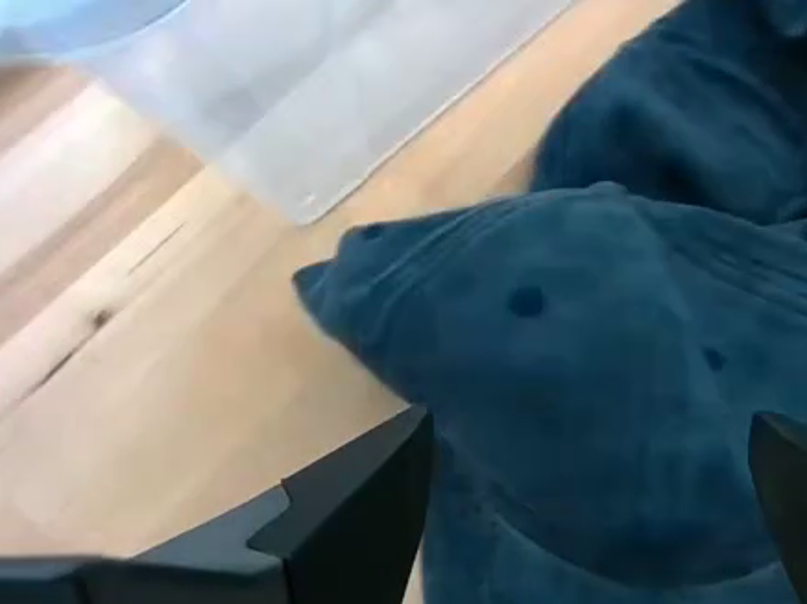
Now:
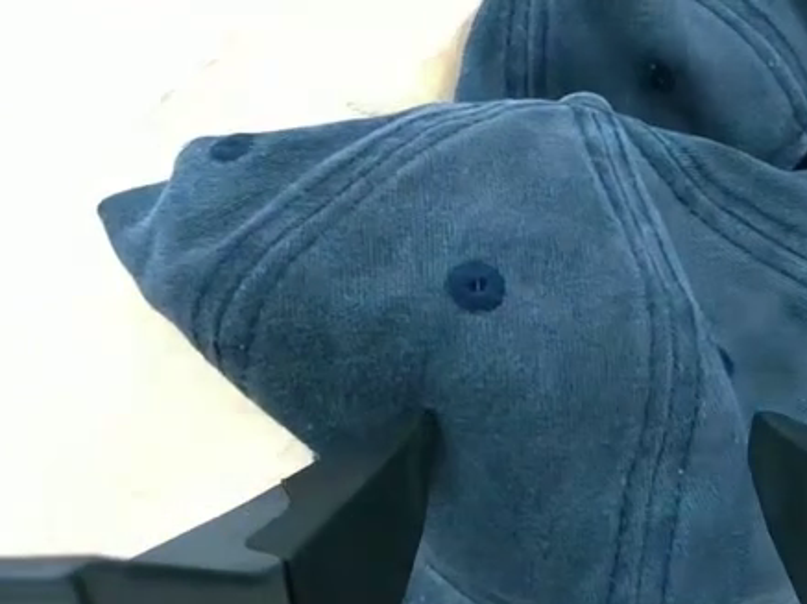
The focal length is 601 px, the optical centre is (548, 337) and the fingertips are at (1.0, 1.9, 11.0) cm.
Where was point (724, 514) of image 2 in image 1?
[717, 457]
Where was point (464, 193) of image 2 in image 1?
[519, 247]
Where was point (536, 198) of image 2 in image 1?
[569, 249]
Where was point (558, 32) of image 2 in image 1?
[597, 148]
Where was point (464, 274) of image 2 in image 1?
[520, 296]
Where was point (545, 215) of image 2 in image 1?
[575, 259]
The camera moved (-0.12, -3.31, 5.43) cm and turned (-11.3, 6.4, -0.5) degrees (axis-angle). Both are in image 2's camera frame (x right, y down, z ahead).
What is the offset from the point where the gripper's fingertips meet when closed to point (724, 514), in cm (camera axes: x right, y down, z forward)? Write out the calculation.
In image 1: (717, 457)
Lens distortion: small
Corrected for the turn = (717, 457) rotated by (11.3, -6.4, 0.5) degrees = (643, 336)
Shift in y = 336 - 514 = -178 px
Pixels from centre = 336 - 337 = -1 px
Depth = (focal length * move down - pixels from centre * move ahead) / shift = (601 * (-3.31) - (-1) * 5.43) / (-178) = (-1989.31 - (-5.43)) / (-178) = -1983.88 / (-178) = 11.1 cm
Right of the camera = (x - centre x) * depth / focal length = (724 - 548) * 11.1 / 601 = 3.3 cm
Down from the camera = (y - centre y) * depth / focal length = (514 - 337) * 11.1 / 601 = 3.3 cm
Offset = (right, down, depth) - fingertips = (3.3, 3.3, 11.1) - (1.0, 1.9, 11.0) = (2.3, 1.4, 0.1) cm
Between the fingers? maybe
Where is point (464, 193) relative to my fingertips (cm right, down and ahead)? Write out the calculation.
In image 1: (519, 247)
Lens distortion: small
Corrected for the turn = (519, 247) rotated by (11.3, -6.4, 0.5) degrees = (449, 118)
Shift in y = 118 - 193 = -75 px
Pixels from centre = 118 - 337 = -219 px
Depth = (focal length * move down - pixels from centre * move ahead) / shift = (601 * (-3.31) - (-219) * 5.43) / (-75) = (-1989.31 - (-1189.17)) / (-75) = -800.14 / (-75) = 10.7 cm
Right of the camera = (x - centre x) * depth / focal length = (464 - 548) * 10.7 / 601 = -1.5 cm
Down from the camera = (y - centre y) * depth / focal length = (193 - 337) * 10.7 / 601 = -2.6 cm
Offset = (right, down, depth) - fingertips = (-1.5, -2.6, 10.7) - (1.0, 1.9, 11.0) = (-2.5, -4.5, -0.3) cm
Between the fingers? no
